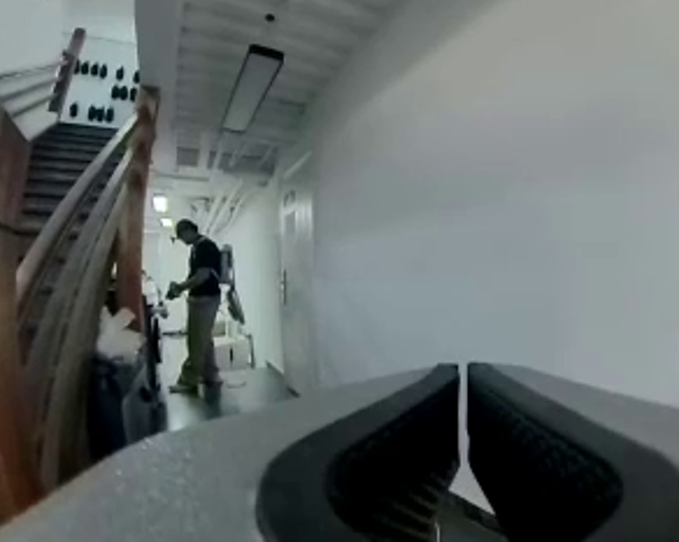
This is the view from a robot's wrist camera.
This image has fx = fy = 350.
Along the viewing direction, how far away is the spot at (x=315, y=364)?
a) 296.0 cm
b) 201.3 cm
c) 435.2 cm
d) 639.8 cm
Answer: a
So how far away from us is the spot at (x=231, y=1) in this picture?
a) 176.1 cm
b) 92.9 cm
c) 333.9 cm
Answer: a
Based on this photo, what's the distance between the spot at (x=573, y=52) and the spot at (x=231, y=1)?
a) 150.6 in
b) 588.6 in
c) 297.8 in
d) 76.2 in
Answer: d
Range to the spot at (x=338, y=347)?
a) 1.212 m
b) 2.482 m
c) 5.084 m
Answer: b
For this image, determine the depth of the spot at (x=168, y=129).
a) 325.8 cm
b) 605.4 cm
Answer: a
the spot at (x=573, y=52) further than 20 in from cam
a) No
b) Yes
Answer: b
